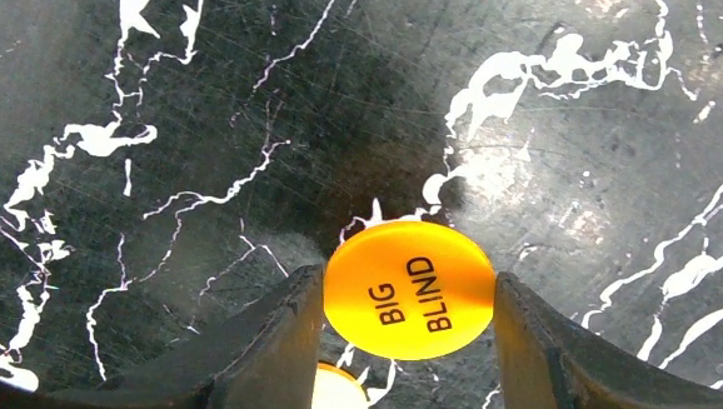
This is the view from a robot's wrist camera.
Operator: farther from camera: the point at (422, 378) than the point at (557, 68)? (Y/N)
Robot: Y
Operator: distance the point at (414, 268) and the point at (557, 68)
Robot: around 0.068 meters
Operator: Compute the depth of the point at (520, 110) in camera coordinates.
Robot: around 0.151 meters
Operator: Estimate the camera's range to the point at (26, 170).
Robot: around 0.154 meters
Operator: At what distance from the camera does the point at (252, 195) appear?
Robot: around 0.160 meters
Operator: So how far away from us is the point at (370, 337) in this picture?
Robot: around 0.155 meters
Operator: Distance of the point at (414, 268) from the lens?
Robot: around 0.141 meters
